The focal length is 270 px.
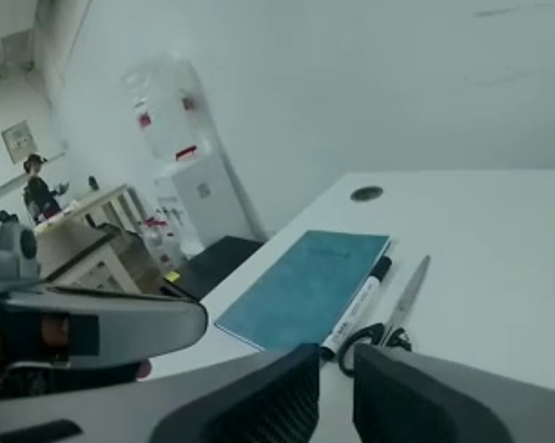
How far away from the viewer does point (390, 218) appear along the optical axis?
0.419 meters

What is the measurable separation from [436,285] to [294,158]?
32.49 inches

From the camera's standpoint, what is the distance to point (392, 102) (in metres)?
0.667

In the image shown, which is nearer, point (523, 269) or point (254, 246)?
point (523, 269)

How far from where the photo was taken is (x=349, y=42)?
2.157 feet

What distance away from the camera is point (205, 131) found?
1.302m

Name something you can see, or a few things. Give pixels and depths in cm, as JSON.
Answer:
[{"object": "notebook", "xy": [305, 285], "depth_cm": 33.9}]

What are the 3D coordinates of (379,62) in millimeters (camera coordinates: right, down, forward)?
(261, -430, 632)

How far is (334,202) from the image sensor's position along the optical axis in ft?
1.791

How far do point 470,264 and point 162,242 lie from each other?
1.981m

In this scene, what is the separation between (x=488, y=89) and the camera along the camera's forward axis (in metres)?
0.481

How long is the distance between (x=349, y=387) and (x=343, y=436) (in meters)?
0.043

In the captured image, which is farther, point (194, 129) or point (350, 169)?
point (194, 129)

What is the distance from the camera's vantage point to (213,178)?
1297mm

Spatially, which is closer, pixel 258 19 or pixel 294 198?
pixel 258 19

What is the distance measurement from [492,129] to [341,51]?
1.531 feet

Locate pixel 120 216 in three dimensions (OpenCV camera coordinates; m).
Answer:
(-2.063, -0.044, 3.492)

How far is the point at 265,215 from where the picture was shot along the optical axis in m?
1.339
